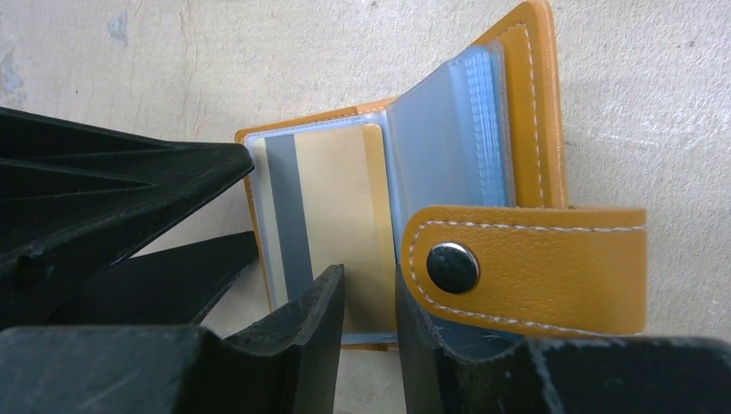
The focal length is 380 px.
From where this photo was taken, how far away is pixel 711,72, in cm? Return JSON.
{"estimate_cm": 11}
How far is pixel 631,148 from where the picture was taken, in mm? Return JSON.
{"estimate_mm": 119}
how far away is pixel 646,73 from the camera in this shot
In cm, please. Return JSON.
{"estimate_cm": 11}
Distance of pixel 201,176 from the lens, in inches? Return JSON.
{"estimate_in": 5}
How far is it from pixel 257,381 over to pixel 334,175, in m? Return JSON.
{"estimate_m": 0.11}
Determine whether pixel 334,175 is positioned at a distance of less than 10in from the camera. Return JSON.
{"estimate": true}
